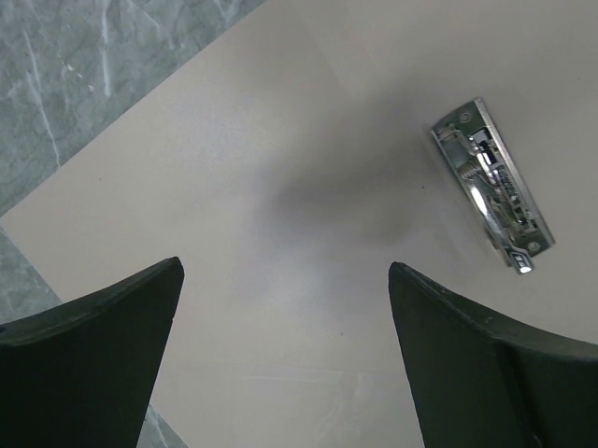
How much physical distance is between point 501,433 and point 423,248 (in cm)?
15.9

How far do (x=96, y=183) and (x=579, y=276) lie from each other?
304 millimetres

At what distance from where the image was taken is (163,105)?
0.213m

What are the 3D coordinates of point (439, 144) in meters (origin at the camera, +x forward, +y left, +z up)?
(0.205, -0.080, 0.046)

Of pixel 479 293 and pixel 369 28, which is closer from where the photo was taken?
pixel 369 28

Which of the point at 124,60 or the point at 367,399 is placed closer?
the point at 124,60

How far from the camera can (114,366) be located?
97 mm

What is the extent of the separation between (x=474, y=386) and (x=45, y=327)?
3.66 inches

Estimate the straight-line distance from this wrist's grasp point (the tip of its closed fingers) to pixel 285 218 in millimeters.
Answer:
79

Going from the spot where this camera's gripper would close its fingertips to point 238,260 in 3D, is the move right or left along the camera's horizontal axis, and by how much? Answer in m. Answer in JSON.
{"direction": "left", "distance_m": 0.032}

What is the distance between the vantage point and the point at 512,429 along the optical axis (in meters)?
0.067

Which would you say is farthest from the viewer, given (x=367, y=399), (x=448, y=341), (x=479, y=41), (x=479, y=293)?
(x=367, y=399)

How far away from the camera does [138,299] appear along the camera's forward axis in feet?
0.361

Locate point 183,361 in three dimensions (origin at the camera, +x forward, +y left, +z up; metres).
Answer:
(0.259, 0.081, -0.097)

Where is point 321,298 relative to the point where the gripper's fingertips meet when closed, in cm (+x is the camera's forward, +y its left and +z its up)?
(8.8, -2.2, -2.9)

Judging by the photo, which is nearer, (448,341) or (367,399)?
(448,341)

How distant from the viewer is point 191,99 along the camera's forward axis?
21.1cm

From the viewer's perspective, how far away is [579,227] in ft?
0.692

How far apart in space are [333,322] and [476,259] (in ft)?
0.322

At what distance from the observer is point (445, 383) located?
93mm

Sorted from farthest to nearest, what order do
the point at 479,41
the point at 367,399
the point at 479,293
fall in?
the point at 367,399
the point at 479,293
the point at 479,41

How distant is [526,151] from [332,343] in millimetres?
166

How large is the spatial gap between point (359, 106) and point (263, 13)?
2.82 inches

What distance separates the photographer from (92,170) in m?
0.228

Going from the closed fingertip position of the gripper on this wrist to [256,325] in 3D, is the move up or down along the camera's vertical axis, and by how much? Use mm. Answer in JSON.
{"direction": "down", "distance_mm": 49}

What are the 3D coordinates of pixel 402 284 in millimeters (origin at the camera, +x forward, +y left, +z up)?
(132, -38, -21)

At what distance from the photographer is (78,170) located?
228mm
